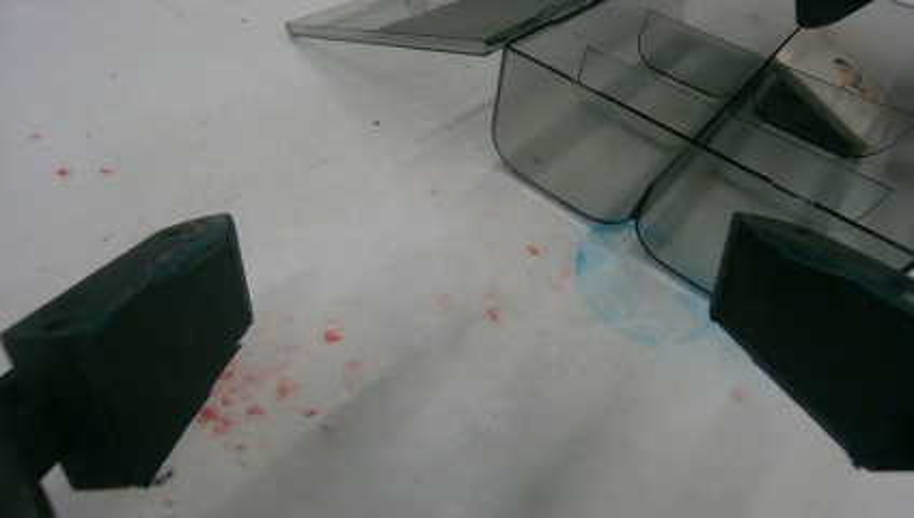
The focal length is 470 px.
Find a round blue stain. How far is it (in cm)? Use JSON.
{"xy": [643, 303], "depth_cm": 14.6}
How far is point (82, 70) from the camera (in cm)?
19.1
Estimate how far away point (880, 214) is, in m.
0.186
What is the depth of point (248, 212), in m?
0.153
